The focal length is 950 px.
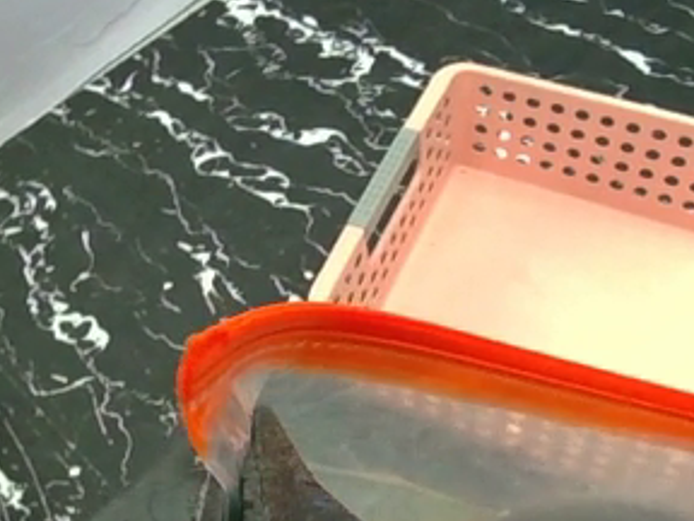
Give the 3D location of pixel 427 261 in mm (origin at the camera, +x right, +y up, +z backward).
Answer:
(49, -1, -599)

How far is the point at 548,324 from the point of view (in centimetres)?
56.9

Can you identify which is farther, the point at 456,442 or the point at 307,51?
the point at 307,51

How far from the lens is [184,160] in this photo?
0.667 m

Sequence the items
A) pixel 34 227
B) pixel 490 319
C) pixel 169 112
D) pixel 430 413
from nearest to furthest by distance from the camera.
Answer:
pixel 430 413 < pixel 490 319 < pixel 34 227 < pixel 169 112

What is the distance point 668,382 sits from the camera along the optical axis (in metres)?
0.543

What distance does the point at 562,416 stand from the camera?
0.192 m

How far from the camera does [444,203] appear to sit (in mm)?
626

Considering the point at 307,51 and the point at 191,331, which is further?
the point at 307,51

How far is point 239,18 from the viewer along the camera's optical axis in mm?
760

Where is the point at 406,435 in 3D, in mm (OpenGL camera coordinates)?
(10, -31, -171)

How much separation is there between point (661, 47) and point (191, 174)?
35.4 cm

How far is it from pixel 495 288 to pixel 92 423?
0.255 m

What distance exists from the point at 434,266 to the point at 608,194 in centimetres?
11.9

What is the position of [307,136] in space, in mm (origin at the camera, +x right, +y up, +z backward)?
(-29, 88, -676)

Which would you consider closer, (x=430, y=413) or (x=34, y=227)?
(x=430, y=413)

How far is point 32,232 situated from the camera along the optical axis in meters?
0.630

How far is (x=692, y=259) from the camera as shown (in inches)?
23.40

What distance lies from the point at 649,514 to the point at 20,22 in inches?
23.53

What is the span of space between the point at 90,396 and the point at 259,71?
0.294 meters

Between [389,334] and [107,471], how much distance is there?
409 millimetres

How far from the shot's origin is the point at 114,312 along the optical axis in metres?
0.589

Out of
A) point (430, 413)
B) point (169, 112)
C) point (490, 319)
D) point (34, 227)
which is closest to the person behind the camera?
point (430, 413)
